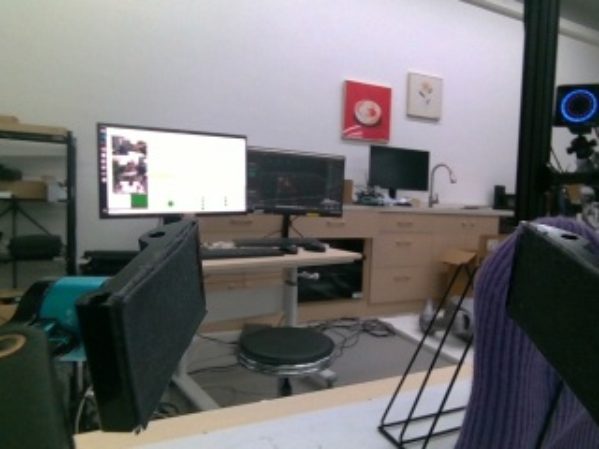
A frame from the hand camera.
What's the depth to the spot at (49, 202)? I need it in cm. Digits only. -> 287
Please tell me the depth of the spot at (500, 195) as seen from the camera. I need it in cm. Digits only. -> 400
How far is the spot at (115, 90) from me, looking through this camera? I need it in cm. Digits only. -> 291
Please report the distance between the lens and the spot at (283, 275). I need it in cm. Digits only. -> 220
